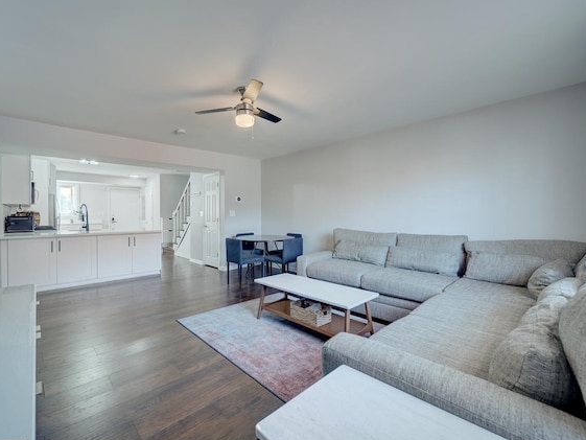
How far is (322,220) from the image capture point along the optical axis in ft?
16.9

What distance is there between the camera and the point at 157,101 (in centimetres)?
291

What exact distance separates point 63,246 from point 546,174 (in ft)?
21.9

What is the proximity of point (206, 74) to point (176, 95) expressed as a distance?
61 cm

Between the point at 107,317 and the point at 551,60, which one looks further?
the point at 107,317

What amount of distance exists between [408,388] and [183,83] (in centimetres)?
286

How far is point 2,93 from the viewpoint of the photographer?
260cm

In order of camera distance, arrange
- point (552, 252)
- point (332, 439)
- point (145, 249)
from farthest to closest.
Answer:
point (145, 249), point (552, 252), point (332, 439)

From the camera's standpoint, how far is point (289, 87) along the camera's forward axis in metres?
2.68

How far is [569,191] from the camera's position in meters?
2.97

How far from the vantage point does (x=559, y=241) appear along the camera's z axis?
9.54 ft

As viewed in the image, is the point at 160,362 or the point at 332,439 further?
the point at 160,362

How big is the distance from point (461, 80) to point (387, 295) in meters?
2.35

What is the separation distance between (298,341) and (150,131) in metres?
3.58

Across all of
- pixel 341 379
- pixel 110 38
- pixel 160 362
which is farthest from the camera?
pixel 160 362

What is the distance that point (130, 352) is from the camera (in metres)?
2.37

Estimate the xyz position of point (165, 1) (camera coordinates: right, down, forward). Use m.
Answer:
(-0.78, -1.33, 1.57)

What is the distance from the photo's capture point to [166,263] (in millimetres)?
6554

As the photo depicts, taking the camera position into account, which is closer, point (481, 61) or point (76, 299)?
point (481, 61)

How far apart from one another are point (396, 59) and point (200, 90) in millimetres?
1845

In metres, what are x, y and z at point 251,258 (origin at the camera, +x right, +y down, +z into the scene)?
(-0.76, 0.68, 4.72)

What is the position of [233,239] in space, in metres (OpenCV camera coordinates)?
(-1.07, 0.35, 4.69)

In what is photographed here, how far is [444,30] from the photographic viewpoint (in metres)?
1.95
